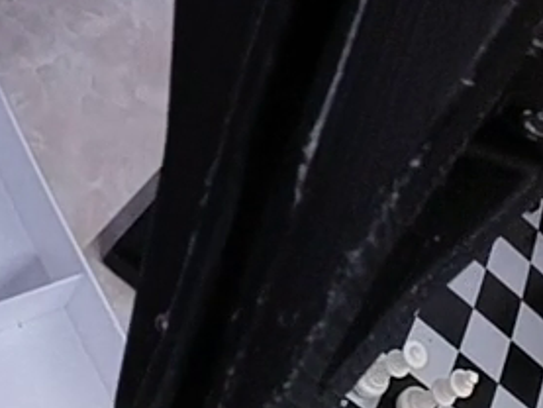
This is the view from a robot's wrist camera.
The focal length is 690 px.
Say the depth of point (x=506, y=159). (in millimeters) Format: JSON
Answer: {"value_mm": 92}
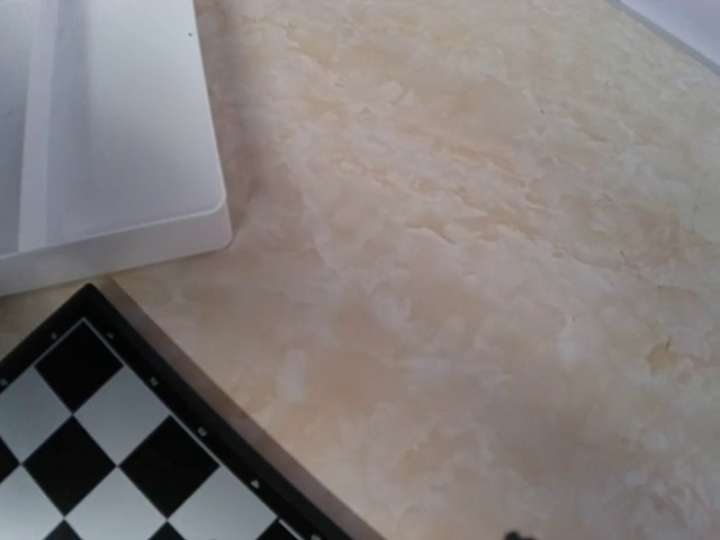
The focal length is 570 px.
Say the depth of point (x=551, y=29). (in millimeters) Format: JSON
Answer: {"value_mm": 382}
